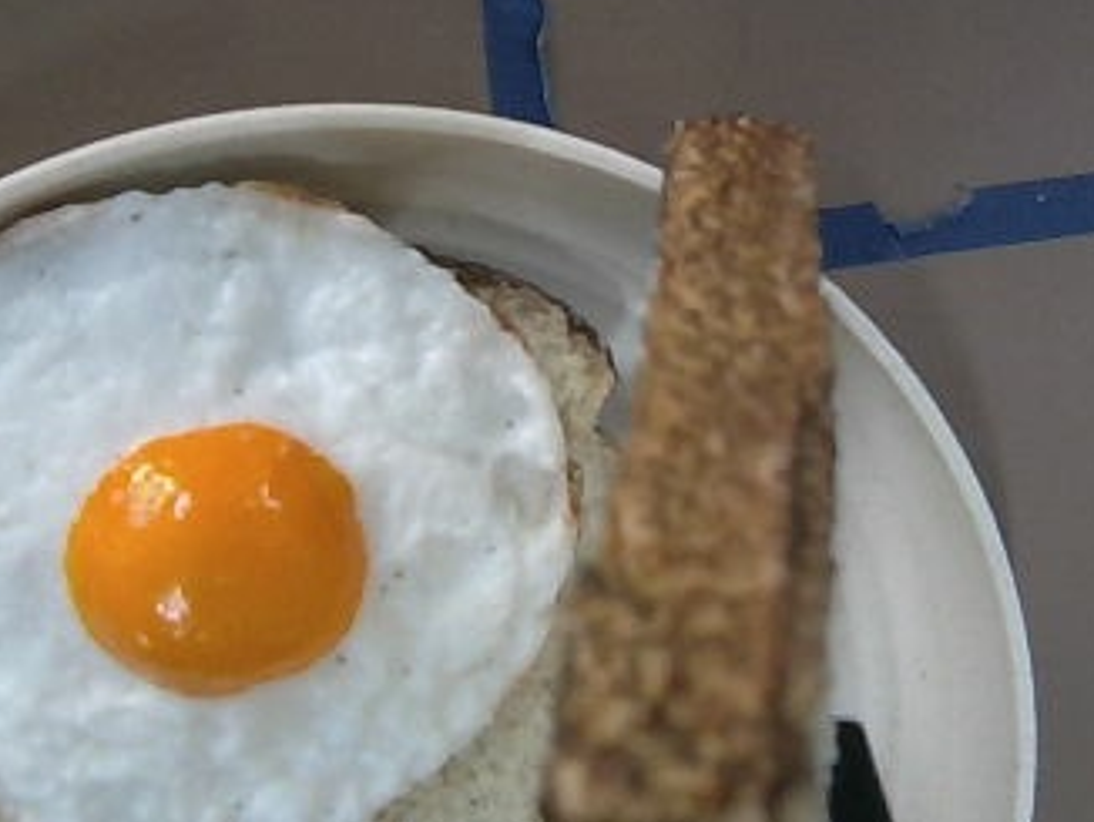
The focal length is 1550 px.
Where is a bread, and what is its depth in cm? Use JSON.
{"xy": [686, 773], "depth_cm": 10.1}
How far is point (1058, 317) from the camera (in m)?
0.256
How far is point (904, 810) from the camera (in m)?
0.242
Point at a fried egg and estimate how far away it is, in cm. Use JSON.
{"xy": [209, 504], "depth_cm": 19.2}
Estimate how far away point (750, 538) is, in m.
0.117
